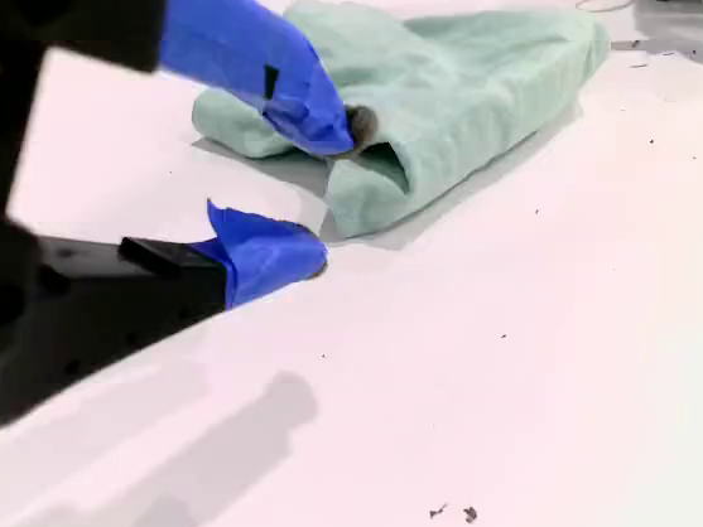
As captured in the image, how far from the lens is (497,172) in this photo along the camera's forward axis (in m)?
0.212

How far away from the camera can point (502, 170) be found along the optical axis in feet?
0.698

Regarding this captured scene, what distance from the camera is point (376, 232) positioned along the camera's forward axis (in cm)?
18.5

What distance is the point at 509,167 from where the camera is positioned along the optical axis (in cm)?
21.4
